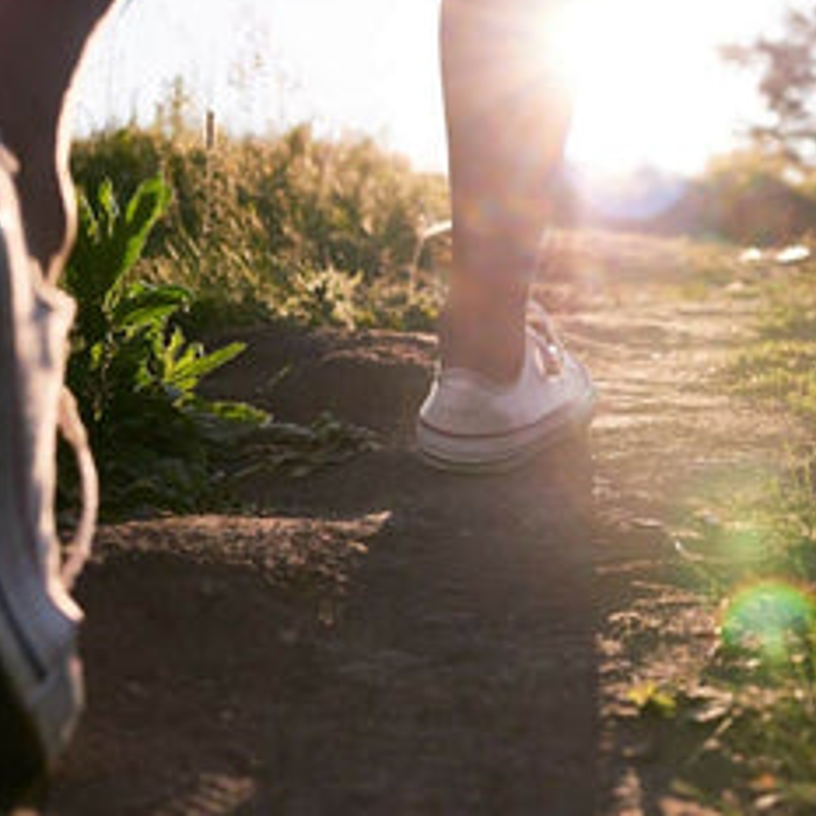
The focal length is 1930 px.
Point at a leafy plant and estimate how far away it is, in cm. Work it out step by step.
Pixel: (141, 362)
Opposite edges: (103, 183), (176, 506)
Span in the image = √((176 - 103)² + (506 - 183)²) = 331 px
Real span ≈ 30.9 cm
Distance = focal length × real span / span in the image = 1930 × 30.9 / 331 = 180.2 cm
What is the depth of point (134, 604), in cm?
134.6
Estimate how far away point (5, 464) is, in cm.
109.2
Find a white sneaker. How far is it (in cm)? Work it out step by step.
Pixel: (506, 411)
Opposite edges: (418, 453), (583, 369)
Span in the image = √((583 - 418)² + (453 - 369)²) = 185 px
Real span ≈ 17.0 cm
Distance = focal length × real span / span in the image = 1930 × 17.0 / 185 = 177.4 cm
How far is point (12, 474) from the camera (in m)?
1.097
